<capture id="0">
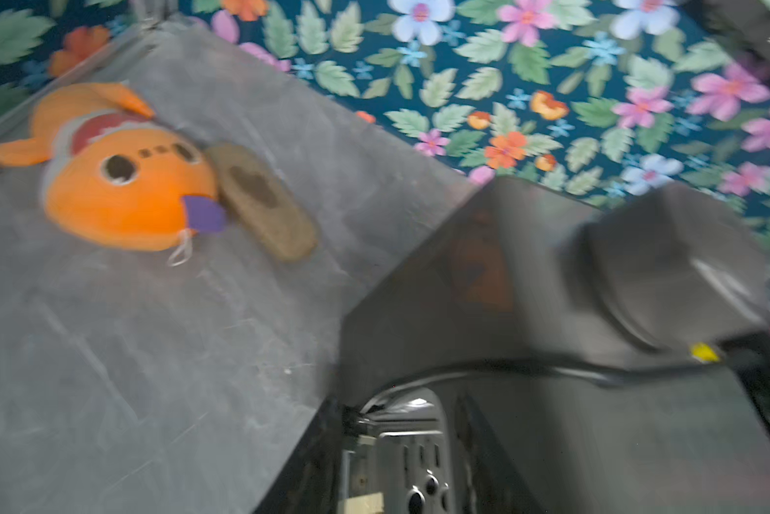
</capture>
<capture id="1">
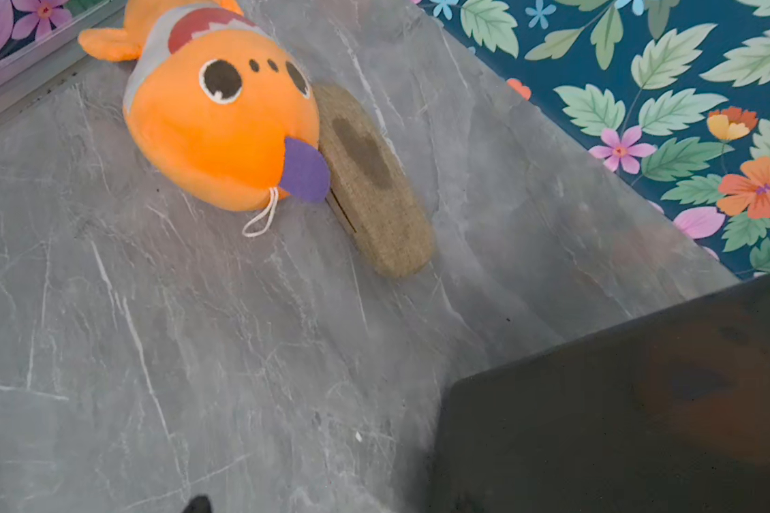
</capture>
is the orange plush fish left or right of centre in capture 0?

left

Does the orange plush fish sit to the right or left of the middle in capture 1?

left

